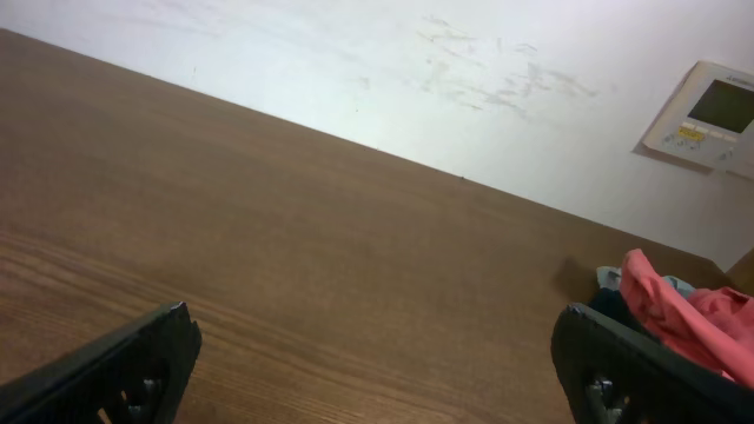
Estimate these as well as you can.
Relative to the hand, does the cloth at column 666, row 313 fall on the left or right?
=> right
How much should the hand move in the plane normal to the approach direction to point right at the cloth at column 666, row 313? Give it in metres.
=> right by 0.255 metres; down by 0.149 metres
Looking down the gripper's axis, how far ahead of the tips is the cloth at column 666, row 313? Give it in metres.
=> about 0.194 metres
